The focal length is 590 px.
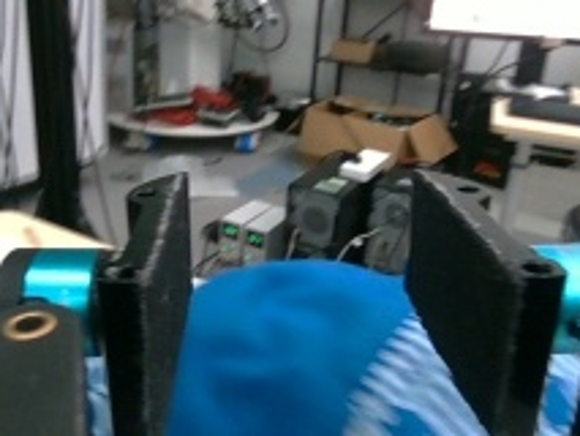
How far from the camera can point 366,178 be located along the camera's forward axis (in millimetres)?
1814

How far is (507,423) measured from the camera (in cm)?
8.1

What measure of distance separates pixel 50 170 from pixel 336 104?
1.831 meters

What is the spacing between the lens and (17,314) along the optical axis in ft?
0.218

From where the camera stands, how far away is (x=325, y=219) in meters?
1.734

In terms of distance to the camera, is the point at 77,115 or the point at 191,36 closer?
the point at 77,115

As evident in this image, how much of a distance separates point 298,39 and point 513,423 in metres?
3.552

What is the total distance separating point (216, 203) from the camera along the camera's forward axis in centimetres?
247.0

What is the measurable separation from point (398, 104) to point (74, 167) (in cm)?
215.3

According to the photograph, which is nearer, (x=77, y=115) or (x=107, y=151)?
(x=77, y=115)

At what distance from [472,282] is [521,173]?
6.013 ft

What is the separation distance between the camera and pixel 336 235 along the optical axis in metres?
1.772

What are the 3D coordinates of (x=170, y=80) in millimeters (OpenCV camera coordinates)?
(-648, -742, 3128)

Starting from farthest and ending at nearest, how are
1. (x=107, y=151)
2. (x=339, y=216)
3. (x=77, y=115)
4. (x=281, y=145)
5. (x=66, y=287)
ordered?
(x=281, y=145), (x=107, y=151), (x=339, y=216), (x=77, y=115), (x=66, y=287)

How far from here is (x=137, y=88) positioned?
10.086ft

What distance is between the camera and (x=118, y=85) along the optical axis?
9.917 ft

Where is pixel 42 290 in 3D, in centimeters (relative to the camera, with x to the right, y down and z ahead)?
(-3.3, 1.0, 7.7)

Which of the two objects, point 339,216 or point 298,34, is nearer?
point 339,216

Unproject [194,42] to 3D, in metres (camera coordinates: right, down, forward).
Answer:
(-0.498, -0.915, 3.024)

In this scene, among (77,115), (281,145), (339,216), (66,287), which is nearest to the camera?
(66,287)

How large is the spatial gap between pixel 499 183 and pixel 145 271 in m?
3.108

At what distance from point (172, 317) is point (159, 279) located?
0.010m

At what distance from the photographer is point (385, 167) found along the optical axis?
1953 millimetres
